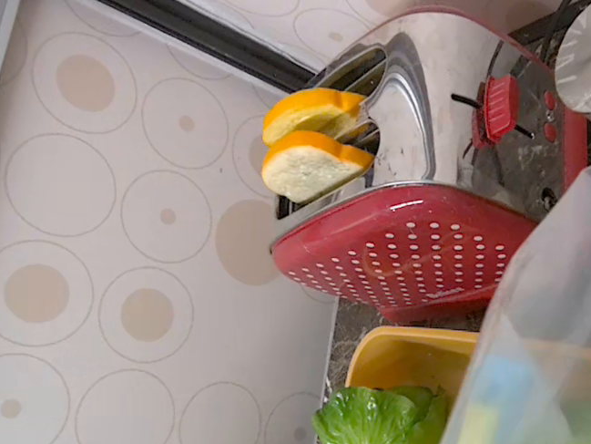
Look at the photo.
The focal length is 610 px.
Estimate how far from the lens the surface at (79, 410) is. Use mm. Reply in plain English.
The estimated depth of the surface at (79, 410) from the camera is 720 mm.
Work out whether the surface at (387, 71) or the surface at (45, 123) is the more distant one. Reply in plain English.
Looking at the surface at (387, 71) and the surface at (45, 123), the one further back is the surface at (45, 123).
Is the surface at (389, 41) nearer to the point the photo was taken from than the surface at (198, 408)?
Yes.
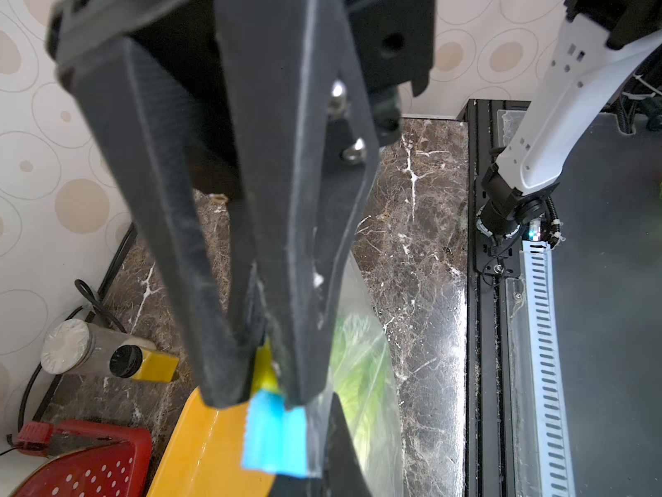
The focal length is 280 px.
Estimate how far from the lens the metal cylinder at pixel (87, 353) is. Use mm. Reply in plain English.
The estimated depth of the metal cylinder at pixel (87, 353) from the camera is 363 mm.
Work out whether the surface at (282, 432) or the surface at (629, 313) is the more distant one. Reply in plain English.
Looking at the surface at (282, 432) and the surface at (629, 313), the one further back is the surface at (629, 313).
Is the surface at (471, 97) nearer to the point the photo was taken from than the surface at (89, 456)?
No.
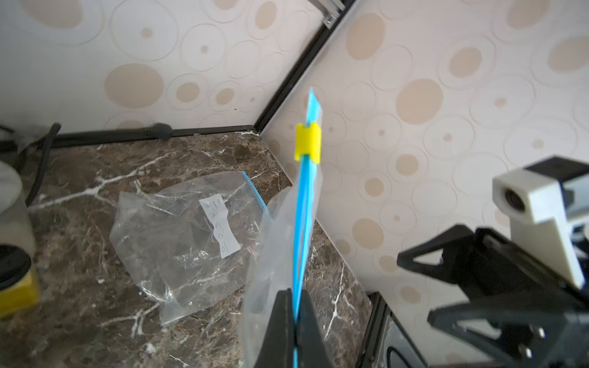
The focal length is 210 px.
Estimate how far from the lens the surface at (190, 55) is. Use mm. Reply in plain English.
The estimated depth of the surface at (190, 55) from the camera is 440 mm.
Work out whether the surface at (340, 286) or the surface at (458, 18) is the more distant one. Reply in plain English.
Looking at the surface at (340, 286) and the surface at (458, 18), the one further back is the surface at (340, 286).
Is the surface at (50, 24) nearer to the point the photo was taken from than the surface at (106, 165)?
Yes.
